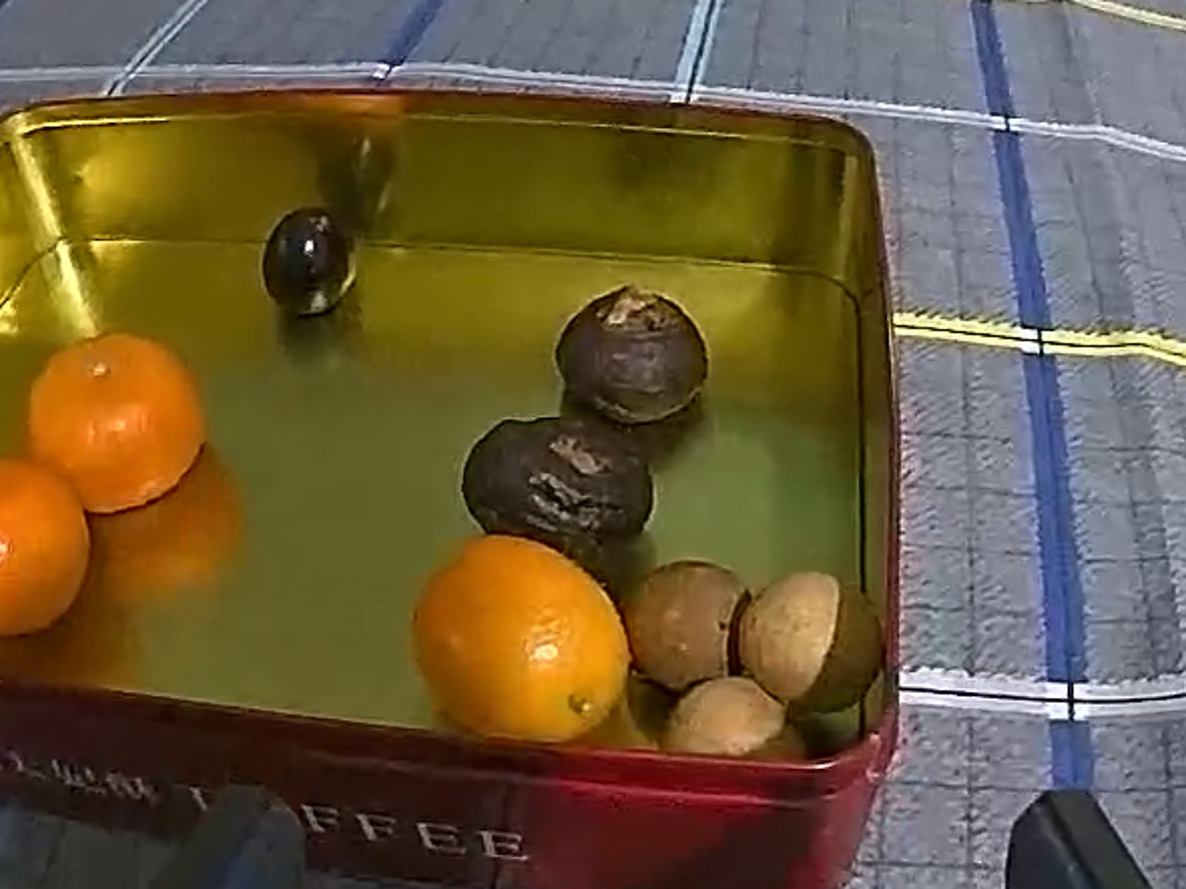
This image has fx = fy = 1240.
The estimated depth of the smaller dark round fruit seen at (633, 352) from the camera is 0.272 metres.
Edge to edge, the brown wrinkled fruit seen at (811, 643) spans 0.025 metres.
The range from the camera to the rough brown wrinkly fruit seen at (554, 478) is 0.235 metres.
